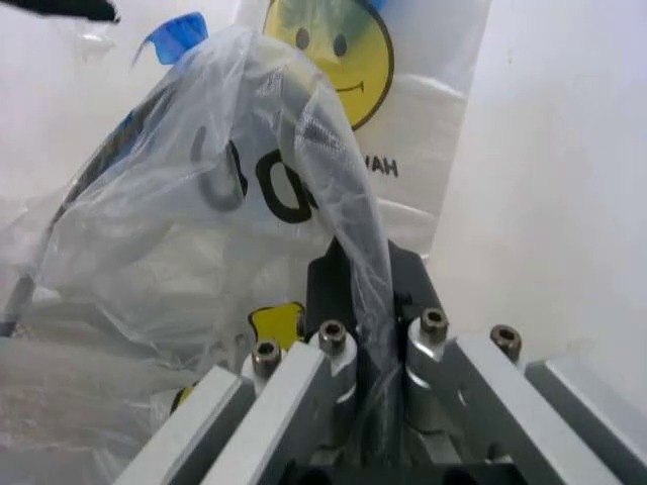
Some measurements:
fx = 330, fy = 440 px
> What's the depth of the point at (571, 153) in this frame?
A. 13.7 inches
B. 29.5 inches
A
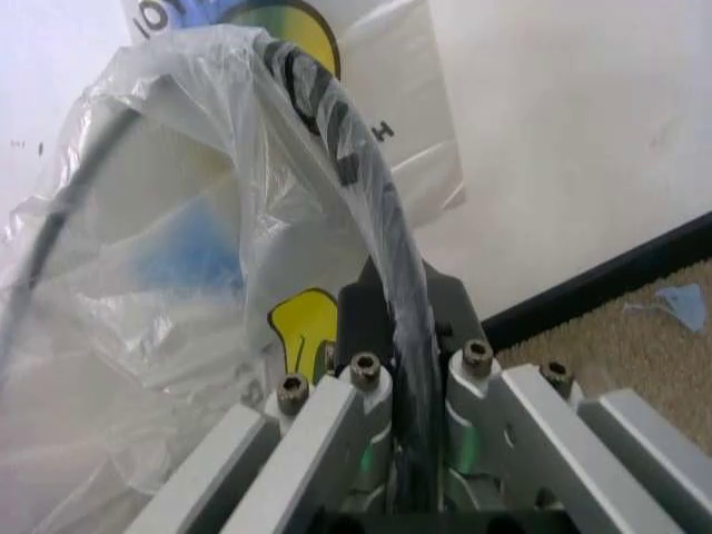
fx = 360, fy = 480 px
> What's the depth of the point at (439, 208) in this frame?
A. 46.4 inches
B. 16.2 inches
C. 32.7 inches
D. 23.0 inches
B
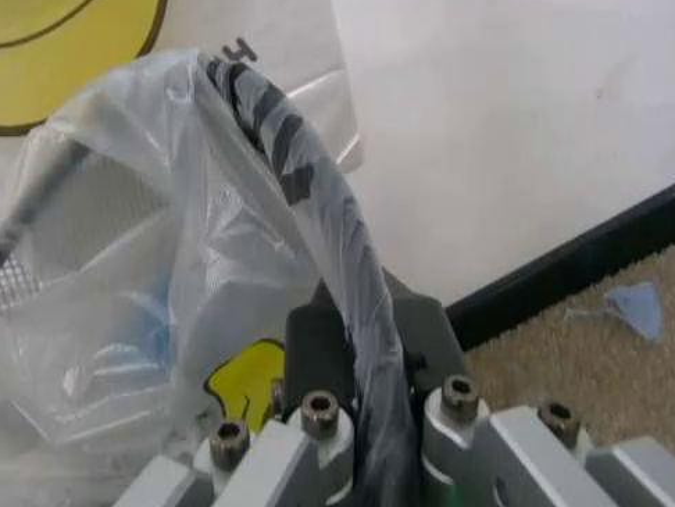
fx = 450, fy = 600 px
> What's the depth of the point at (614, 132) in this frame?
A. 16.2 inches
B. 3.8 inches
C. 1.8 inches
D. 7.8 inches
A
